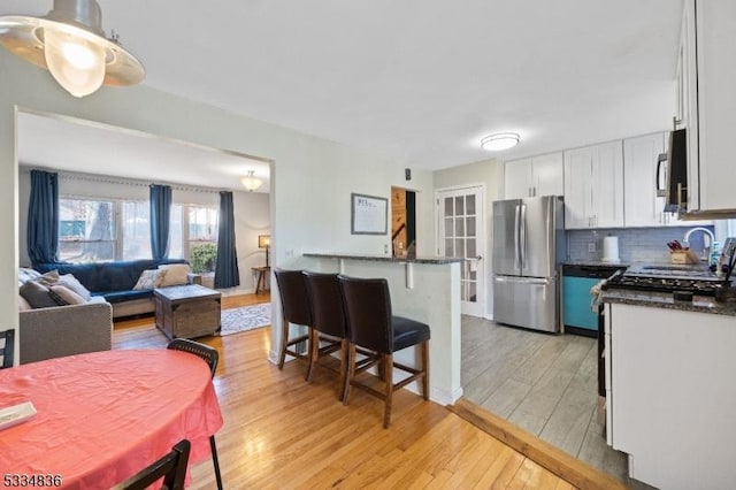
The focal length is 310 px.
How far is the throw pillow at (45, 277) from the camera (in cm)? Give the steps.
Edge pixels: (33, 280), (58, 272)
True size ≈ 30.7 cm
Apparent size = √((58 − 33)² + (280 − 272)²) = 26 px
Depth = focal length × true size / apparent size = 310 × 30.7 / 26 = 366.0 cm
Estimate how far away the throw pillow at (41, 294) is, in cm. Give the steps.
Edge pixels: (27, 280), (50, 307)
True size ≈ 32.0 cm
Apparent size = √((50 − 27)² + (307 − 280)²) = 35 px
Depth = focal length × true size / apparent size = 310 × 32.0 / 35 = 283.4 cm
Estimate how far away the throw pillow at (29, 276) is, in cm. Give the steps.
Edge pixels: (18, 274), (41, 274)
True size ≈ 27.9 cm
Apparent size = 41 − 18 = 23 px
Depth = focal length × true size / apparent size = 310 × 27.9 / 23 = 376.0 cm
